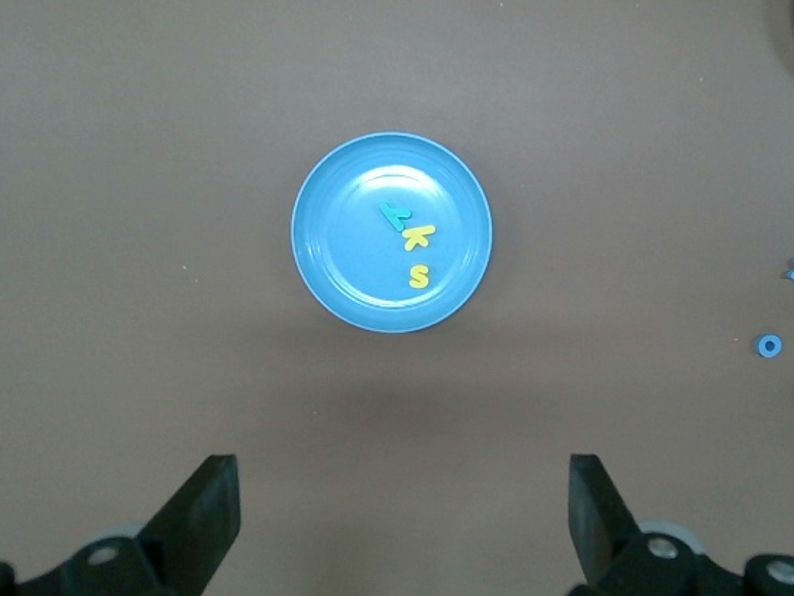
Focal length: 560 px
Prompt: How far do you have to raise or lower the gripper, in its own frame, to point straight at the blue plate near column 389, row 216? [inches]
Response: Go 2.6 in up.

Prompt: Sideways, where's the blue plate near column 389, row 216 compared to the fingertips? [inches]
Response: 1.7 in to the left or so.

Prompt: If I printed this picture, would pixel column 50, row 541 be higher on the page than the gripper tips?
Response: No.

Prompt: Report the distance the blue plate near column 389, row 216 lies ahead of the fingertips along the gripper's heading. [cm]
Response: The blue plate near column 389, row 216: 40.8 cm.

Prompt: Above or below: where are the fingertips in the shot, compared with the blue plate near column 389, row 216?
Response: The fingertips appear below the blue plate near column 389, row 216 in the shot.

